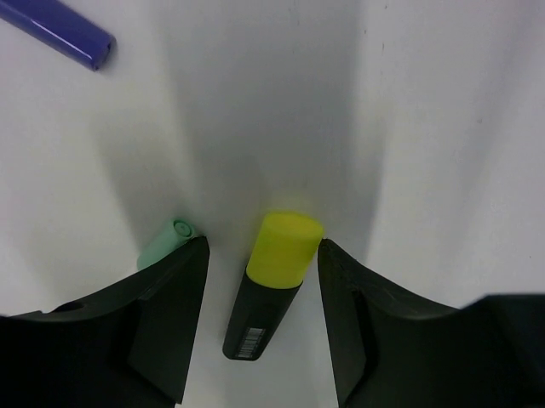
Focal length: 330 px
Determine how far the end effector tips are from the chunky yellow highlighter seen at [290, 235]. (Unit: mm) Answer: ~19 mm
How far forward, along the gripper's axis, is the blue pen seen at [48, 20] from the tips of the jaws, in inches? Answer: ~0.5 in
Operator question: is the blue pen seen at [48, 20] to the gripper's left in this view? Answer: yes
